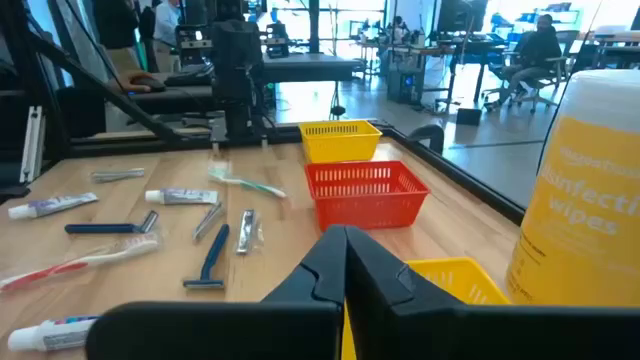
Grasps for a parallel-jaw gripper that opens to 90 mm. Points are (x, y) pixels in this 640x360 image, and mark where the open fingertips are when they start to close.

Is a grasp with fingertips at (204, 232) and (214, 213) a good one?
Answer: No

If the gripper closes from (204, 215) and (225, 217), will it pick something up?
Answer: Yes

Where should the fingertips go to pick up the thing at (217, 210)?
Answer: [[198, 222], [219, 225]]

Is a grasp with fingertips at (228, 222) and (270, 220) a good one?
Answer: Yes

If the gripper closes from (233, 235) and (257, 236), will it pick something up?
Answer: Yes

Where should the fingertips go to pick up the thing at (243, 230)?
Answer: [[234, 224], [263, 223]]

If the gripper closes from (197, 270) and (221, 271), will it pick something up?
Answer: Yes

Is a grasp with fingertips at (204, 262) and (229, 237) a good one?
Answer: No

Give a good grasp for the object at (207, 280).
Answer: [[200, 256], [230, 253]]

